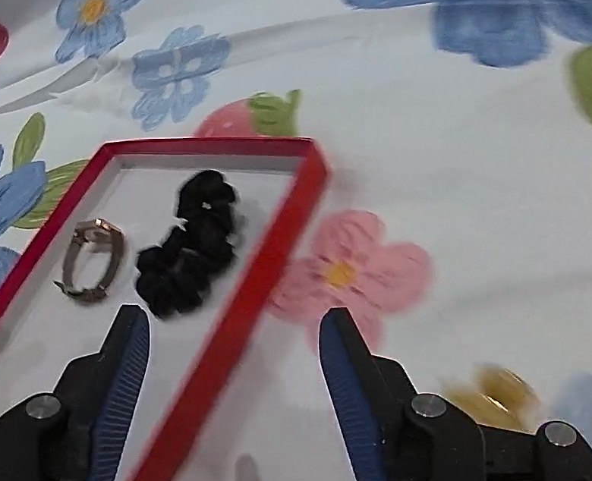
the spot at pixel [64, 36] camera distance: 17.9 in.
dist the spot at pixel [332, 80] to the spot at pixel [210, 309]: 6.7 in.
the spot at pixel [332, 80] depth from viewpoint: 11.9 in.
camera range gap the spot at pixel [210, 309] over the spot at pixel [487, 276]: 2.0 in.
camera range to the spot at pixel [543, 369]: 6.7 in.
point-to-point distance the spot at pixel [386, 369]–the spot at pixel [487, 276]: 5.1 in.
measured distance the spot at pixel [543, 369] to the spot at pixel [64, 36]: 21.5 in.
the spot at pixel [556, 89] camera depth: 9.0 in.
